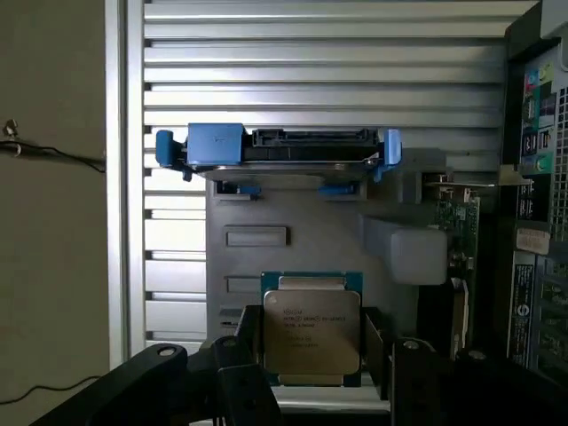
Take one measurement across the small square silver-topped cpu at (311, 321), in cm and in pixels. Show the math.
True span: about 3.2 cm
Edge pixels: (311, 290), (311, 374)
Span in the image = 374 - 290 = 84 px
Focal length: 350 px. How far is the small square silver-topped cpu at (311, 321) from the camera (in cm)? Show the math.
Distance from the camera = focal length * true span / span in the image = 350 * 3.2 / 84 = 13.3 cm
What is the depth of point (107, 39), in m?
0.32
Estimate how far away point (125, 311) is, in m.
0.34
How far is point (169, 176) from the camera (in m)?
0.33
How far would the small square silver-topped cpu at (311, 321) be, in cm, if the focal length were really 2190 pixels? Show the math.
Distance from the camera = focal length * true span / span in the image = 2190 * 3.2 / 84 = 83.4 cm
